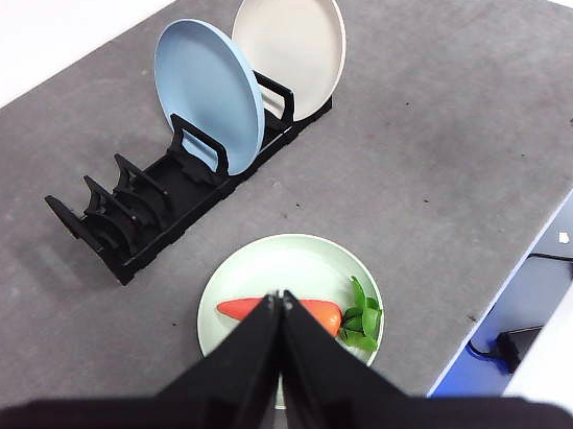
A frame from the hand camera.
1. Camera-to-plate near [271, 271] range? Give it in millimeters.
564
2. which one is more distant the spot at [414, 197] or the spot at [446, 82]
spot at [446, 82]
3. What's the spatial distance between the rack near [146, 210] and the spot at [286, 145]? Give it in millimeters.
220
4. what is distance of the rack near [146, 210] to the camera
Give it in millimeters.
615
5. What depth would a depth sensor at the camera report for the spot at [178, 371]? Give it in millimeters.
511
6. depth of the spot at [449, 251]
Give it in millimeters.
569
